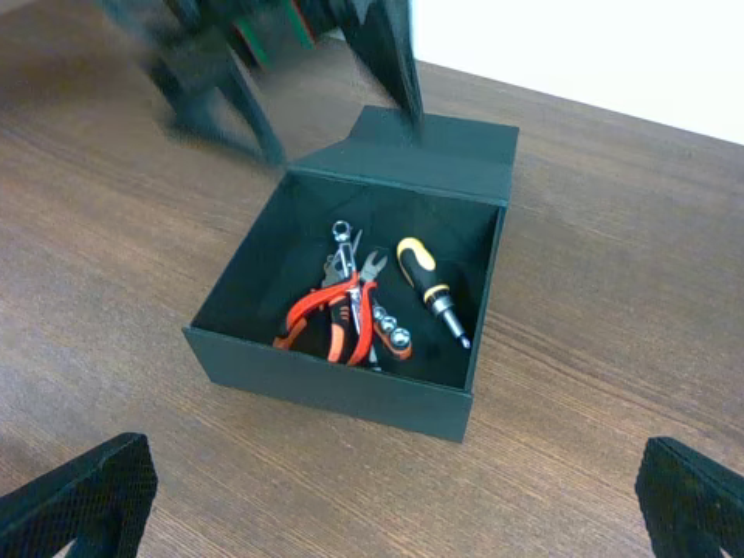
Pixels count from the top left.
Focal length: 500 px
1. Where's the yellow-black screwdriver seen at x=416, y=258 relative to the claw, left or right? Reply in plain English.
The yellow-black screwdriver seen at x=416, y=258 is positioned to the gripper's right.
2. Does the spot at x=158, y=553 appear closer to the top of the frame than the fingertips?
No.
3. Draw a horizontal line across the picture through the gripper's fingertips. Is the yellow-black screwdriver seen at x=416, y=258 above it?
Yes.
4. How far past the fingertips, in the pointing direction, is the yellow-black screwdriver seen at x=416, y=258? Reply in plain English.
The axial distance from the jaws to the yellow-black screwdriver seen at x=416, y=258 is 0.347 meters.
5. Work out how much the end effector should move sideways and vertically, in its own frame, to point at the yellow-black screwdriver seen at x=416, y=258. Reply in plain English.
The in-plane displacement from the gripper axis to the yellow-black screwdriver seen at x=416, y=258 amounts to 0.016 meters right and 0.101 meters down.
